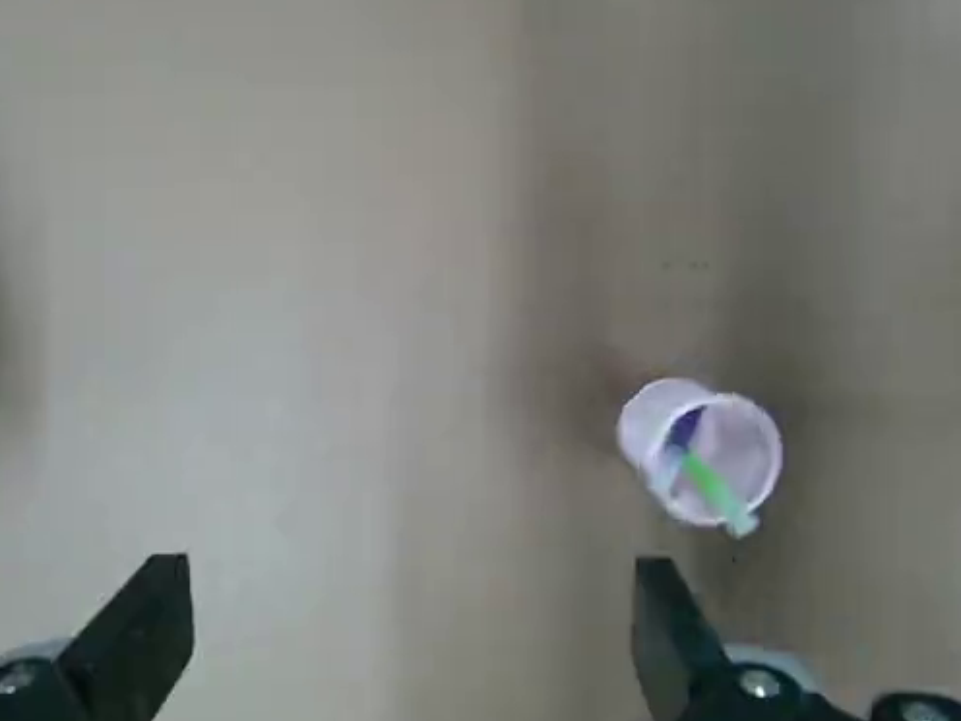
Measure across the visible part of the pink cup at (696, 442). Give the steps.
True span ≈ 12.0 cm
Opposite edges: (642, 388), (758, 505)
Span in pixels = √((758 - 642)² + (505 - 388)²) = 165 px
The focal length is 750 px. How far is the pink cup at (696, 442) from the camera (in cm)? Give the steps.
Depth = focal length × true span / span in pixels = 750 × 12.0 / 165 = 54.5 cm
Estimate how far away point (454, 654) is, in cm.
61.6
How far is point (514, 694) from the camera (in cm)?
62.1
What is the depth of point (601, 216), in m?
0.591
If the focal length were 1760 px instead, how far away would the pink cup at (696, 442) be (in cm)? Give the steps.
Depth = focal length × true span / span in pixels = 1760 × 12.0 / 165 = 128.0 cm
